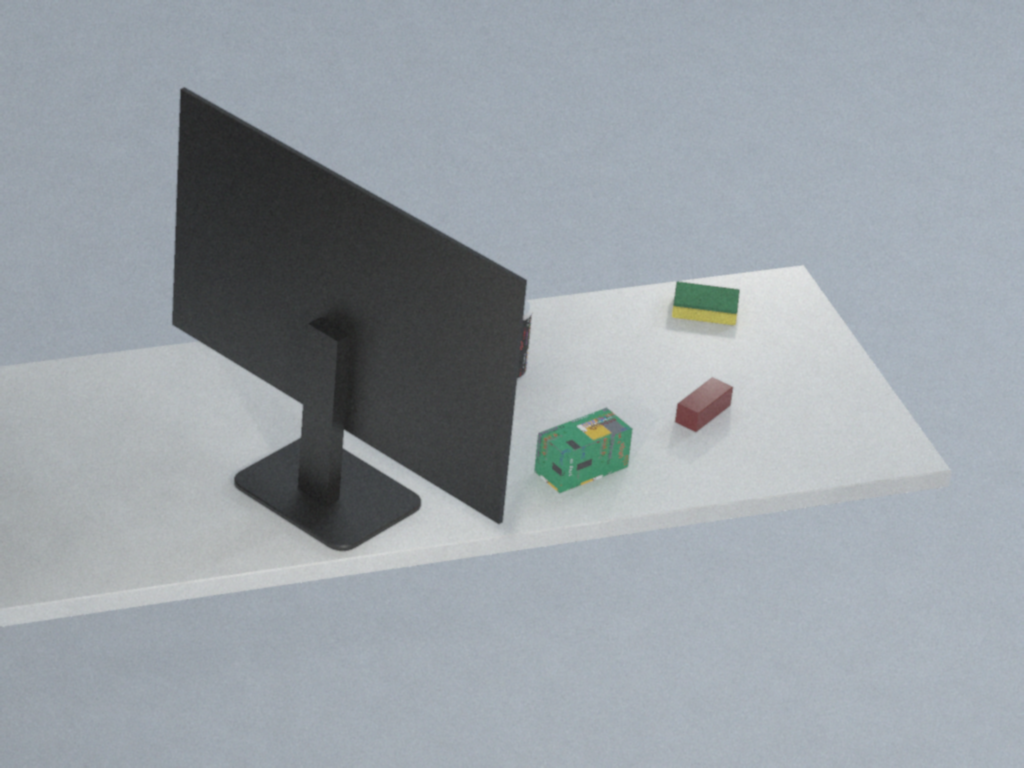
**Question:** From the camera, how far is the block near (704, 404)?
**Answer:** About 5.27 meters.

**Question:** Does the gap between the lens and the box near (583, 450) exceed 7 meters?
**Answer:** no

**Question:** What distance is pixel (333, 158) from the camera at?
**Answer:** 7.18 meters from the camera.

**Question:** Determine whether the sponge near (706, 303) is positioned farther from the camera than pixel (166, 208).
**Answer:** no

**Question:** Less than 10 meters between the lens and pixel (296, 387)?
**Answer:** yes

